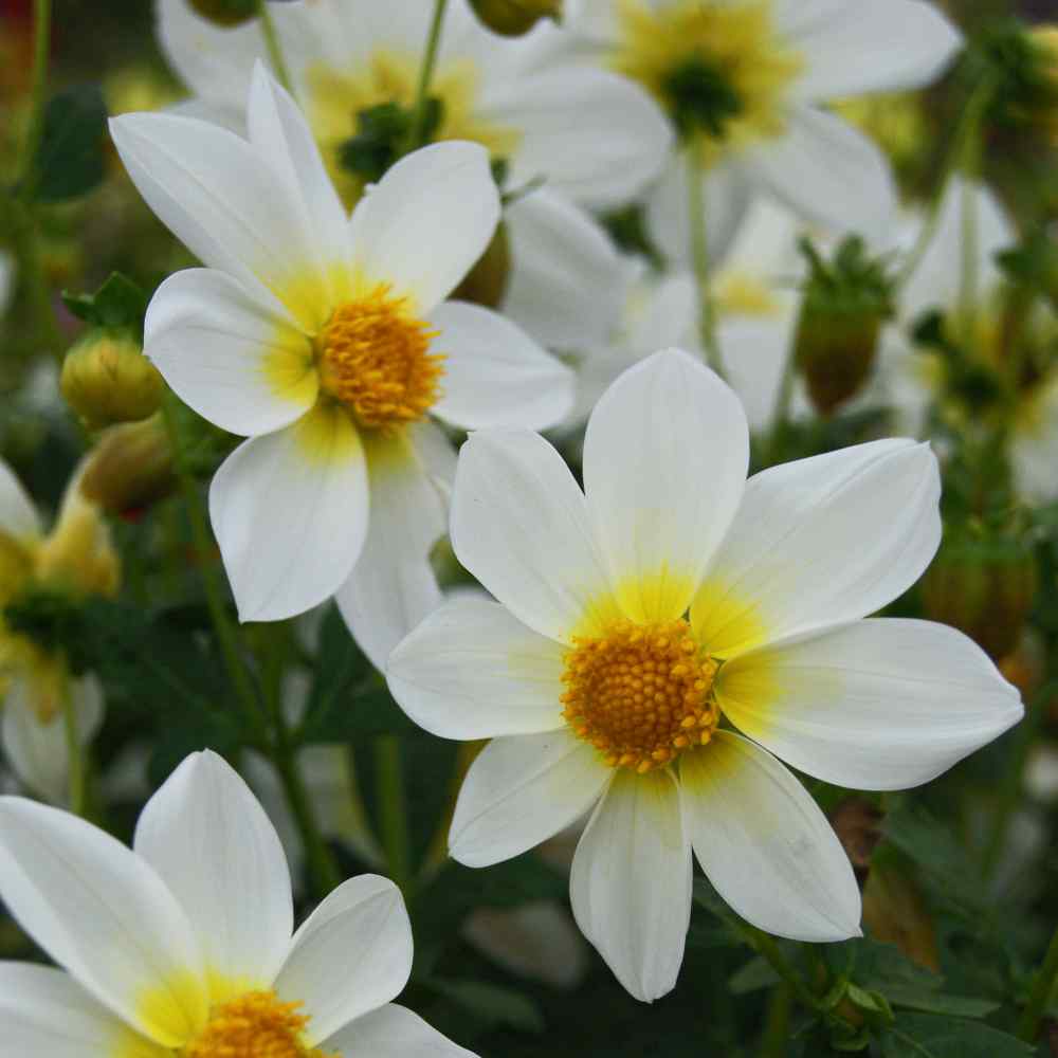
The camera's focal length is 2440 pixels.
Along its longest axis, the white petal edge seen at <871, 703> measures 3.8 centimetres.
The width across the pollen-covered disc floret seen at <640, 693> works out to 2.0 centimetres.
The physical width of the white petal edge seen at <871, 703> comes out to 2.1 centimetres.
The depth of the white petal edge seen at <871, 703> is 30.4 centimetres.
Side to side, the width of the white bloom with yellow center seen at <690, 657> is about 8.0 centimetres.
